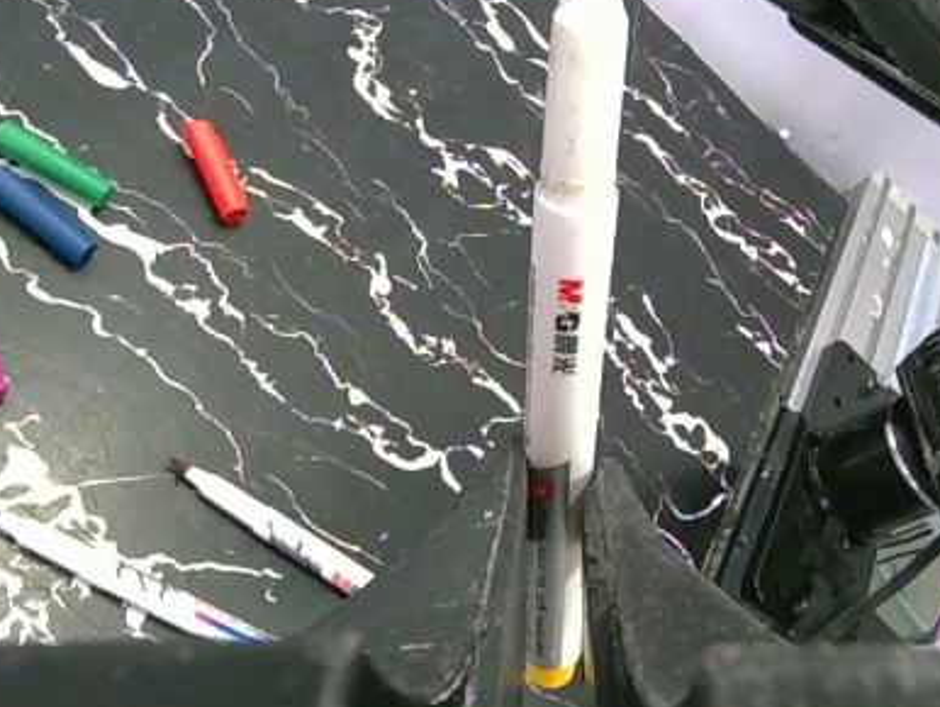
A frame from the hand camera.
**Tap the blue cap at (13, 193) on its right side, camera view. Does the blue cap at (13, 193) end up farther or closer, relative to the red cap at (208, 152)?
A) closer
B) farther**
B

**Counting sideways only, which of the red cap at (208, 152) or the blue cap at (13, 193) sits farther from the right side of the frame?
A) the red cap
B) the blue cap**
B

